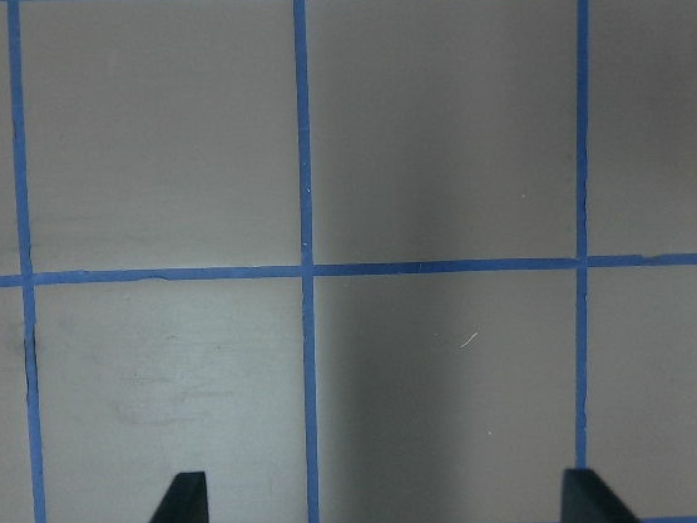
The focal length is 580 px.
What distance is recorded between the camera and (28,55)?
0.487 m

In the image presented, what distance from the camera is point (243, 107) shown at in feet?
1.630

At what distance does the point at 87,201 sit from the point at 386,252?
26.1cm

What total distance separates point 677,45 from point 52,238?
0.567 metres

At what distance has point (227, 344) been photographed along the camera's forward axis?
503mm

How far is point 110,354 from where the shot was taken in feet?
1.638

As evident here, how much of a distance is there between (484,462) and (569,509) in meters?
0.401

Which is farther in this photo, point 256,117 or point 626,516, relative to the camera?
point 256,117

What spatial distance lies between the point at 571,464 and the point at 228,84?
450 millimetres

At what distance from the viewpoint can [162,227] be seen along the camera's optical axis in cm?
49.7

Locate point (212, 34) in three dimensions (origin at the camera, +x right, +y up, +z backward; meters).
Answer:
(-0.115, 0.193, -0.493)

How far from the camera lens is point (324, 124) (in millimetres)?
500

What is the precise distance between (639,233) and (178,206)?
1.325ft

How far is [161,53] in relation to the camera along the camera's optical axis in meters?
0.492

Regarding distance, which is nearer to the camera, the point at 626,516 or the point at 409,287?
the point at 626,516

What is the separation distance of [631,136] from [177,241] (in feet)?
1.329

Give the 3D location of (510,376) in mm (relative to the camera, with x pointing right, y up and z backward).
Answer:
(144, -102, -515)

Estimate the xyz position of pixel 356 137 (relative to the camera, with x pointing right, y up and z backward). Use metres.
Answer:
(0.007, 0.107, -0.502)

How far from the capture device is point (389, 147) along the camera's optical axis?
0.503m

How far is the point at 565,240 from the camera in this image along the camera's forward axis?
51.3 centimetres

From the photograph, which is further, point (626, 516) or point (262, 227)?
point (262, 227)
